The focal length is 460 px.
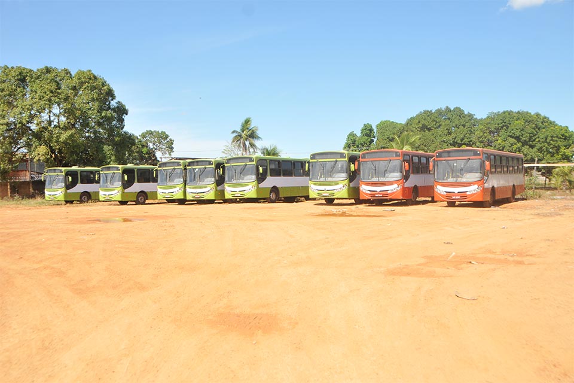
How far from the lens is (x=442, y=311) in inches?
212

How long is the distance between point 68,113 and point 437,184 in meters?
27.1

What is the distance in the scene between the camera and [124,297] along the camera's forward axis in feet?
20.2

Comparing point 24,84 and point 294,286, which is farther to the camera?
point 24,84

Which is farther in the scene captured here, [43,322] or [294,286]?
[294,286]

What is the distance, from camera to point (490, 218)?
51.4ft

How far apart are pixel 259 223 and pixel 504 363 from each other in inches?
423

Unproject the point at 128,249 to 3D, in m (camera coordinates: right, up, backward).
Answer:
(-3.25, -1.18, -9.41)

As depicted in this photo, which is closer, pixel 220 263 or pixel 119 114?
pixel 220 263

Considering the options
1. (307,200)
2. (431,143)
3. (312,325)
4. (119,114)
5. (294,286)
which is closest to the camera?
(312,325)

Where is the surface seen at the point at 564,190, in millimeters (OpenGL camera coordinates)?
(21571, 116, -35719)

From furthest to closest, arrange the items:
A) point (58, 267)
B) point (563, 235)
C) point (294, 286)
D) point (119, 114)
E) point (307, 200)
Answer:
point (119, 114)
point (307, 200)
point (563, 235)
point (58, 267)
point (294, 286)

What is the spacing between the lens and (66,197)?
31.8 m

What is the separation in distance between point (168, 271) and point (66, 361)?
3.26m

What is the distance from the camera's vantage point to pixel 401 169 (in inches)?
870

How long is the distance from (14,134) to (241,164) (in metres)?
18.9

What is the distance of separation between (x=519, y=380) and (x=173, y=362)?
2.96 meters

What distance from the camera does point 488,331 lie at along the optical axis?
4754 mm

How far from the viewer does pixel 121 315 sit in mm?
5484

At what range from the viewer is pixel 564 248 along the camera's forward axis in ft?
30.3

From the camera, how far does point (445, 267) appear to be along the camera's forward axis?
25.0ft

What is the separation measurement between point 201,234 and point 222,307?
611 centimetres

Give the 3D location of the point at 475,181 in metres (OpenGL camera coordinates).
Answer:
(8.29, 0.46, -20.28)
